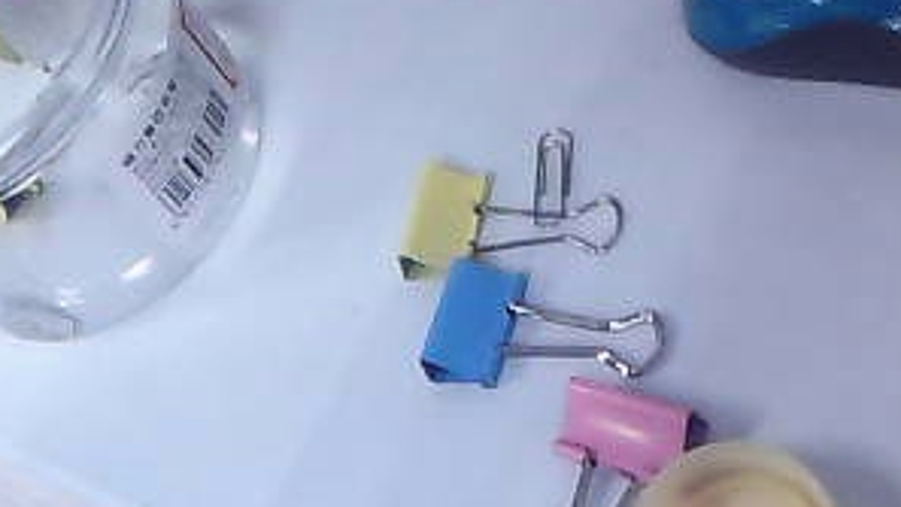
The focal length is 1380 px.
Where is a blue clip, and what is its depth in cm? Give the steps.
Position in the image: (480, 302)
Opposite edges: (435, 315), (640, 372)
Size in the image = sqrt((640 - 435)^2 + (372 - 315)^2) = 213 px
True size: about 4.4 cm
Distance = focal length * true size / size in the image = 1380 * 4.4 / 213 = 28.5 cm
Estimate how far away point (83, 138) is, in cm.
30.5
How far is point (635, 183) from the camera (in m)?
0.299
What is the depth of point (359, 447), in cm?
30.2
